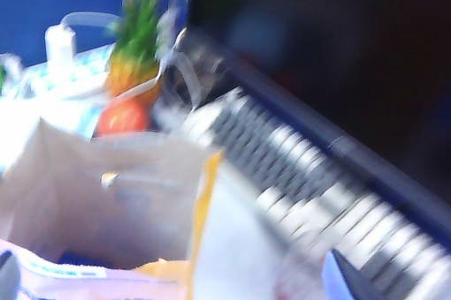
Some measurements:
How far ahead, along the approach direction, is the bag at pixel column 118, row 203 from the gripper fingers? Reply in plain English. Approx. 0.205 meters.
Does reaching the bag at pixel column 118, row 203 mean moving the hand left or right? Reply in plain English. Looks like left.
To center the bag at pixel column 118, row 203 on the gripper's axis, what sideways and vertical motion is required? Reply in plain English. It's 0.081 meters left and 0.196 meters down in the gripper's frame.
